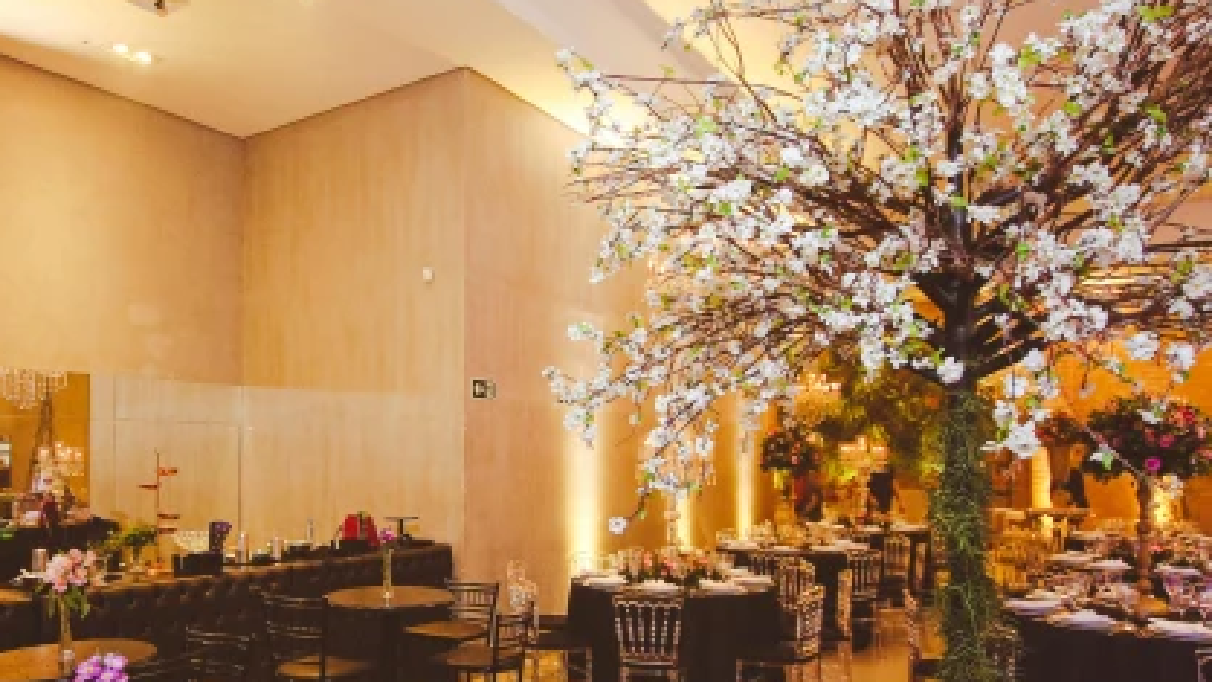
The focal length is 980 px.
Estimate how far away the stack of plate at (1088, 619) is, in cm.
507.4
